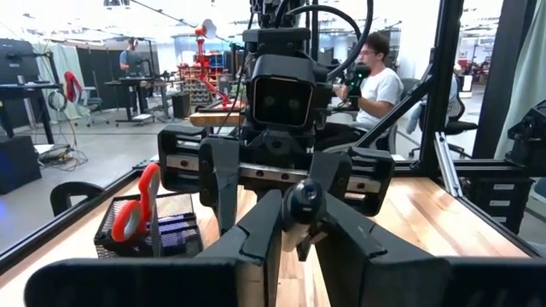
If the gripper needs to reach the red-handled scissors @ [133, 216], does it go right or left from the camera's viewpoint?
Left.
With x increasing rightward, is the step dx from the image centre to the red-handled scissors @ [133, 216] positive?
No.
The organizer @ [171, 240] would end up on which side, right or left, if the picture were turned through 180°?
Right.
